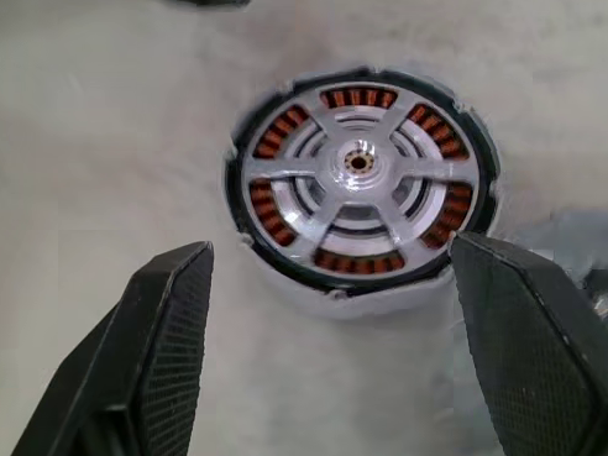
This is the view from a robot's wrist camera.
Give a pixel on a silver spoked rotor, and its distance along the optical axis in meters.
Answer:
<358, 162>, 0.177m
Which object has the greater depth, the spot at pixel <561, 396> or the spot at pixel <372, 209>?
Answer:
The spot at pixel <372, 209> is the farther one.
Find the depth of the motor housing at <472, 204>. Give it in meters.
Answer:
0.163m, roughly.
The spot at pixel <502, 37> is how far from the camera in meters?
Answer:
0.232m, roughly.
